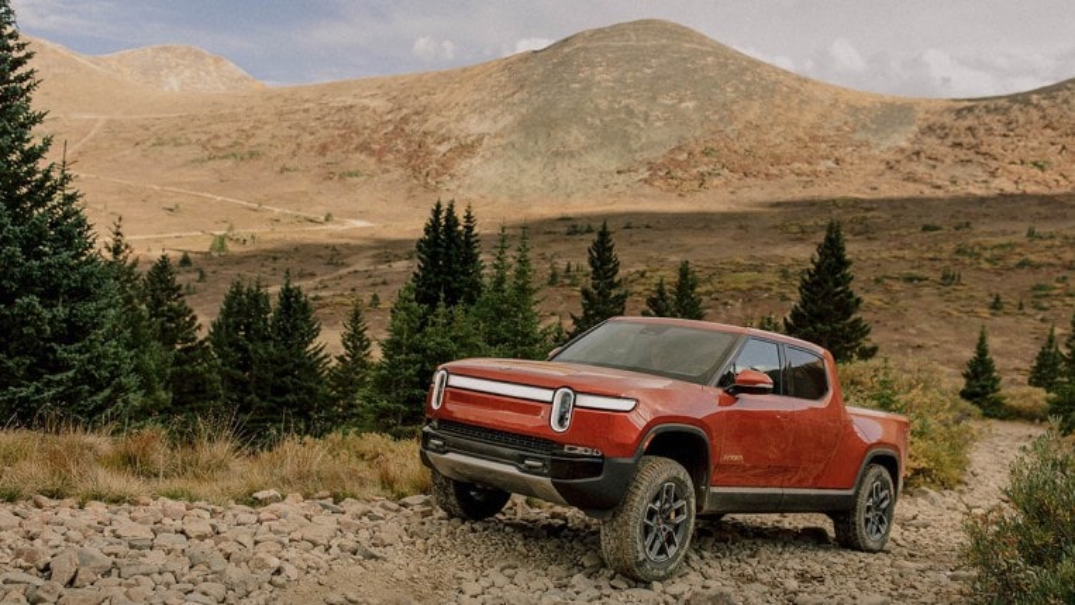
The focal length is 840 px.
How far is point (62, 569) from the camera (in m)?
5.129
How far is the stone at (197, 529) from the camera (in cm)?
623.4
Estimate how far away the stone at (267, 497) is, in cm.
750.8
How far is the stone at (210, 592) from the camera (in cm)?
521.1
